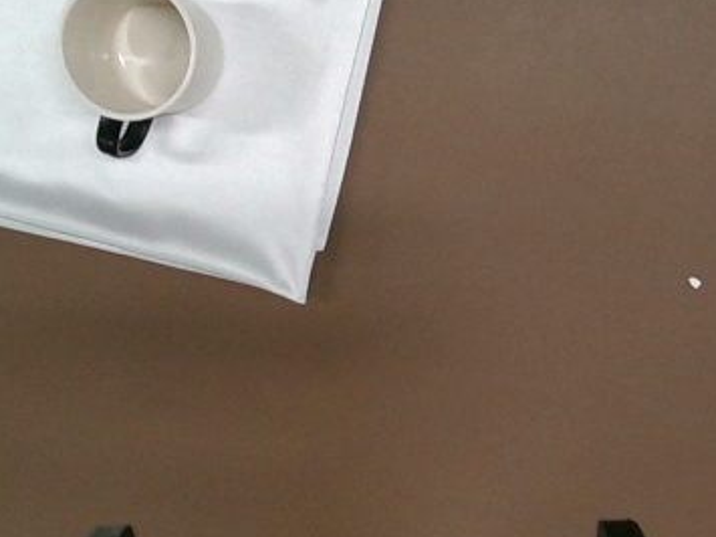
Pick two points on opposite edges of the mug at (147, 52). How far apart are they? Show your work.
True size: about 10.6 cm
Edge pixels: (74, 82), (214, 25)
Apparent size = sqrt((214 - 74)^2 + (82 - 25)^2) = 151 px
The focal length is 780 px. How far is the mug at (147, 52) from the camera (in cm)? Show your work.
Depth = focal length * true size / apparent size = 780 * 10.6 / 151 = 54.8 cm
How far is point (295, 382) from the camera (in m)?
0.640
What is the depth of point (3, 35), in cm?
59.5
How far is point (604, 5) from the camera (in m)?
0.584
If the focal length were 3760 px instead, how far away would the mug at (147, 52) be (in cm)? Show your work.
Depth = focal length * true size / apparent size = 3760 * 10.6 / 151 = 263.9 cm
